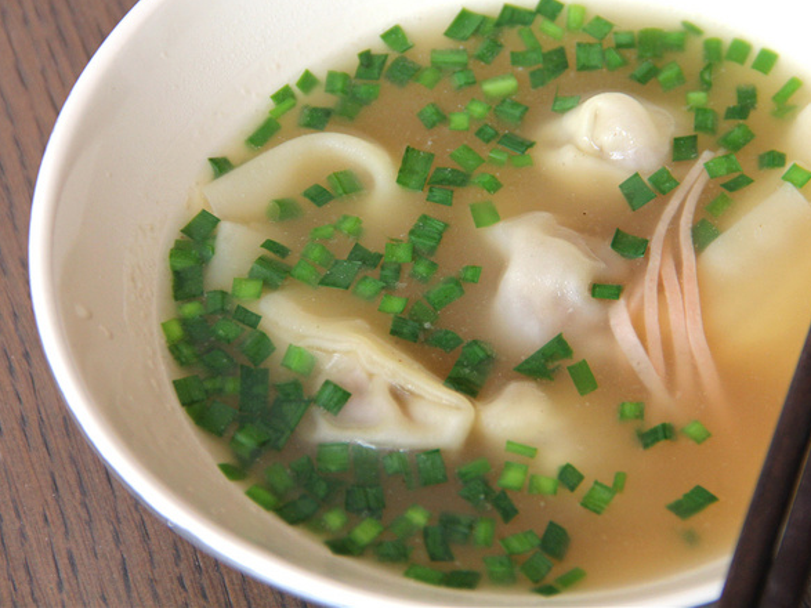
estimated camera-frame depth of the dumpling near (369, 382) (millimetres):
225
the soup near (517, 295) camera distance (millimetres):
235
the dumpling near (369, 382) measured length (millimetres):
41
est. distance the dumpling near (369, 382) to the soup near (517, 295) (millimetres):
31
